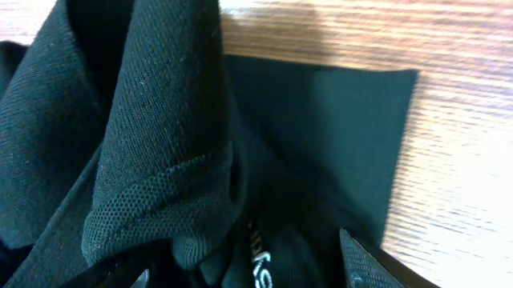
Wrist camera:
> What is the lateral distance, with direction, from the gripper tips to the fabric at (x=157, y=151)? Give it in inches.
left by 1.0 in
